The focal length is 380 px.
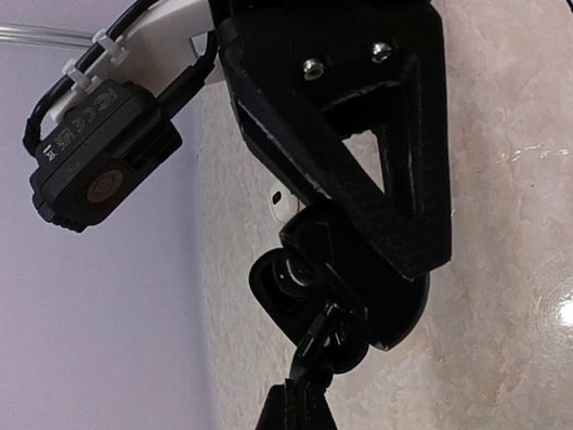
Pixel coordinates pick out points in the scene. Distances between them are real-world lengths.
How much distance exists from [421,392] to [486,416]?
6.8 centimetres

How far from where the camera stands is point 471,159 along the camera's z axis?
0.900ft

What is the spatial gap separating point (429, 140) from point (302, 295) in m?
0.061

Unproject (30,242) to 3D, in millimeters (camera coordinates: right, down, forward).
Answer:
(-476, 52, 603)

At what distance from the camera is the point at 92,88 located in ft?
0.365

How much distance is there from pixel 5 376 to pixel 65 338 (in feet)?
0.472

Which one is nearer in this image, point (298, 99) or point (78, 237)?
point (298, 99)

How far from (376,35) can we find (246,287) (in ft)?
1.685

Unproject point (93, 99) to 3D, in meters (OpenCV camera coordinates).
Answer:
(-0.062, -0.037, 0.109)

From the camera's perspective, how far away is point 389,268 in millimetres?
104

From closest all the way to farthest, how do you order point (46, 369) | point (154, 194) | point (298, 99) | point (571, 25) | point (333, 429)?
1. point (333, 429)
2. point (298, 99)
3. point (571, 25)
4. point (46, 369)
5. point (154, 194)

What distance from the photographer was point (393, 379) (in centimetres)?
32.9

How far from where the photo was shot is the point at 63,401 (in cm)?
56.5

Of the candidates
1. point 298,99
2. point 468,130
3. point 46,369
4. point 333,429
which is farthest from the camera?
point 46,369

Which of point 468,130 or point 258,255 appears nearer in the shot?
point 468,130

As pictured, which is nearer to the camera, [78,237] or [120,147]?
[120,147]

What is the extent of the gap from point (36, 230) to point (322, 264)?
2.289 feet

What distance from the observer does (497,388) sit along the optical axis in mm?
240

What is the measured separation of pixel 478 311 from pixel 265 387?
1.187 feet

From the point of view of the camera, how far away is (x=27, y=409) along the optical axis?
523mm

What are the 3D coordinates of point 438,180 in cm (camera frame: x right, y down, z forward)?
(4.2, -1.0, 10.1)

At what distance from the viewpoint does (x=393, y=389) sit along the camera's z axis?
0.329 metres

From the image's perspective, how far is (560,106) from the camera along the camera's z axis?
209 millimetres
